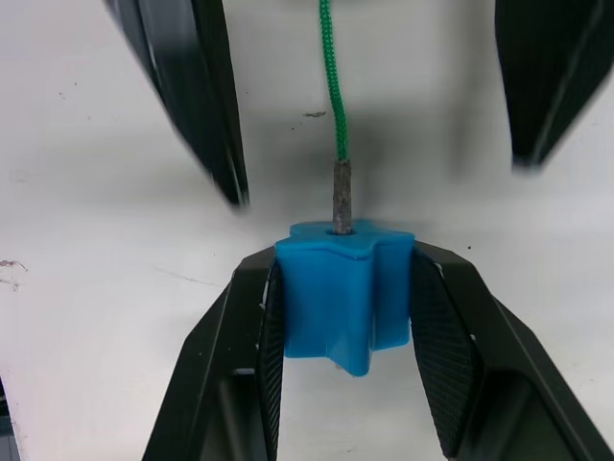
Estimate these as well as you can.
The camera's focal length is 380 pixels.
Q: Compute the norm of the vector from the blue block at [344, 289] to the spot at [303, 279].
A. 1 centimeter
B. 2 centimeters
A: A
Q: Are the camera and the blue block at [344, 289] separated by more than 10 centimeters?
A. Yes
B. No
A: B
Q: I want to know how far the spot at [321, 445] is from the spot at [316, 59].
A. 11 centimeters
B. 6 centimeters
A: A
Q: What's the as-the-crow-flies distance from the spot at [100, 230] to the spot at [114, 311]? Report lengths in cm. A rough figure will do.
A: 2 centimeters
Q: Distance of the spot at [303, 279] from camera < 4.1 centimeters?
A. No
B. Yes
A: A
